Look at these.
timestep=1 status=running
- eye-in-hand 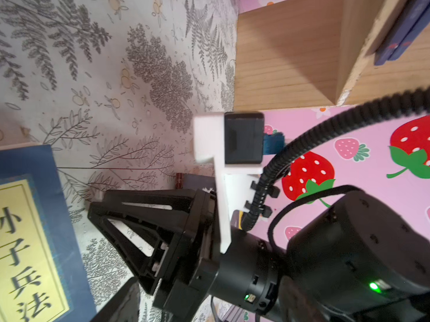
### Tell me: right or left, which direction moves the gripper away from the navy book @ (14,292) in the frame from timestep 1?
right

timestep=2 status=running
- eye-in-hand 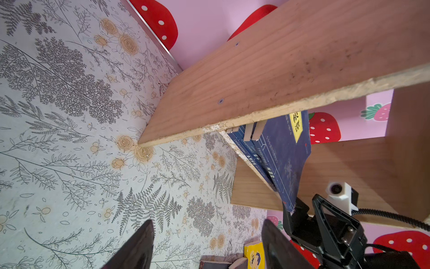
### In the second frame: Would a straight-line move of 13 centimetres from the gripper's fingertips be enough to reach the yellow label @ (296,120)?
no

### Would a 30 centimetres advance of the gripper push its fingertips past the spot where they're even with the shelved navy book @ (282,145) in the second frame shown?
yes

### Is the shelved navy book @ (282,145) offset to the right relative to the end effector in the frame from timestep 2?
yes

